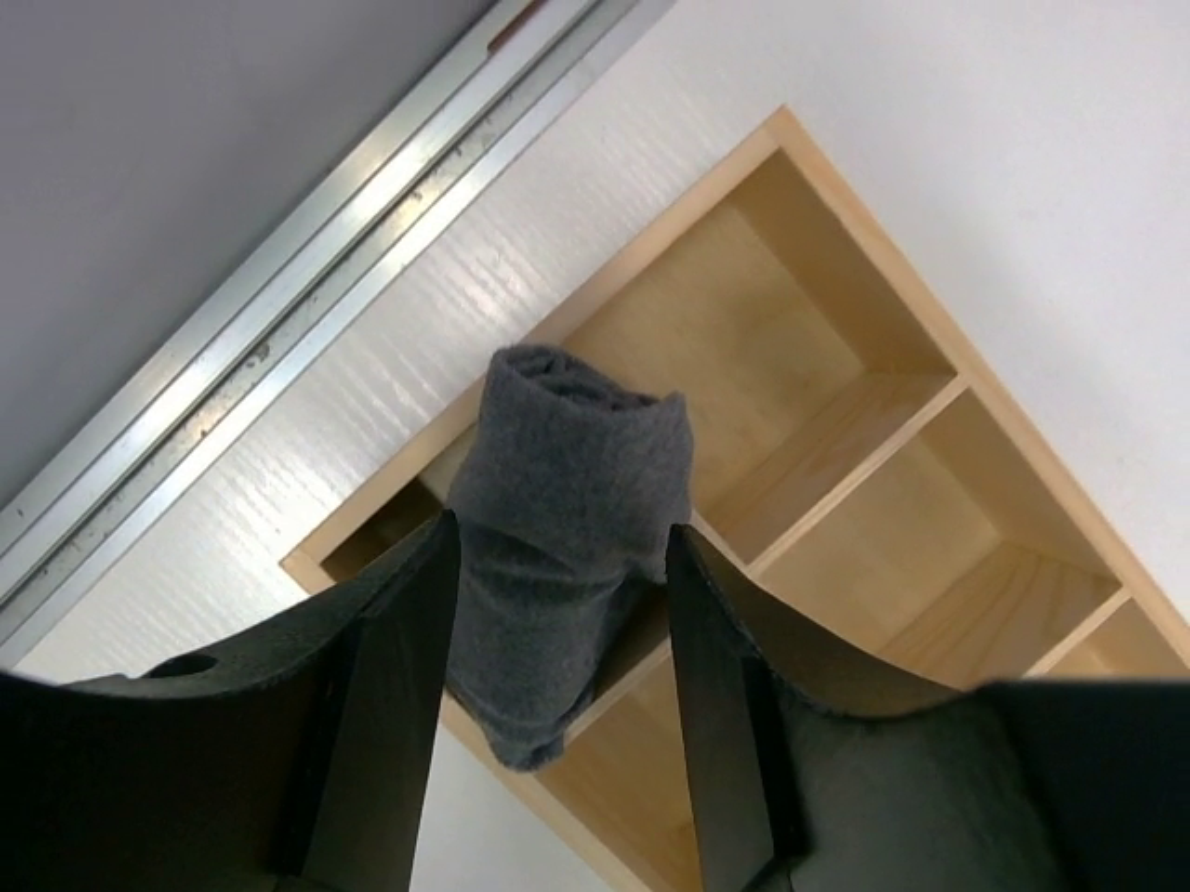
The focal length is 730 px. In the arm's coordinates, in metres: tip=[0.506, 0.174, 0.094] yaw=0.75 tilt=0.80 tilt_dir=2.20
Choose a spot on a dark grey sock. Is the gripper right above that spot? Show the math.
Dark grey sock: pixel (571, 484)
Going straight down, the gripper lands at: (561, 532)
Error right in the picture ≈ 0.002 m
Error up in the picture ≈ 0.011 m
Picture right, in the arm's axes = (cos(yaw), sin(yaw)) = (cos(0.75), sin(0.75)) = (0.732, 0.682)
Picture up, in the arm's axes = (-sin(yaw), cos(yaw)) = (-0.682, 0.732)
Move = error right × picture right + error up × picture up = 0.002 × (0.732, 0.682) + 0.011 × (-0.682, 0.732) = (-0.006, 0.009) m
Goal = tip + move = (0.506, 0.174) + (-0.006, 0.009) = (0.500, 0.183) m
Length of the move = √((-0.006)² + 0.009²) = 0.011 m
Lined up (within 0.02 m)? 0.011 < 0.02, so yes
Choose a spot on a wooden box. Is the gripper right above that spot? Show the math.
Wooden box: pixel (815, 329)
Going straight down, the gripper lands at: (561, 532)
Error right in the picture ≈ 0.082 m
Error up in the picture ≈ 0.048 m
Picture right, in the arm's axes = (cos(yaw), sin(yaw)) = (cos(0.75), sin(0.75)) = (0.732, 0.682)
Picture up, in the arm's axes = (-sin(yaw), cos(yaw)) = (-0.682, 0.732)
Move = error right × picture right + error up × picture up = 0.082 × (0.732, 0.682) + 0.048 × (-0.682, 0.732) = (0.027, 0.091) m
Goal = tip + move = (0.506, 0.174) + (0.027, 0.091) = (0.533, 0.265) m
Length of the move = √(0.027² + 0.091²) = 0.095 m
Lined up (within 0.02 m)? 0.095 ≥ 0.02, so no
